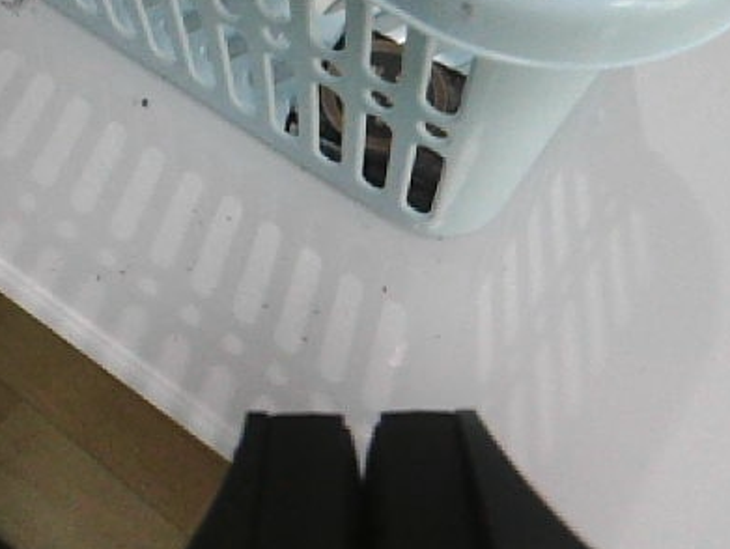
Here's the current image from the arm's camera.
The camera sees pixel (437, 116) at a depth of 26.3 centimeters.
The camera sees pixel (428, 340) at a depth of 34.9 centimeters.
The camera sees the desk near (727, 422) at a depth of 34.7 centimeters.
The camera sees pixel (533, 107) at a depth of 25.0 centimeters.
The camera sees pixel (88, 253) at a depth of 35.2 centimeters.
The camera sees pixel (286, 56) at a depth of 28.6 centimeters.
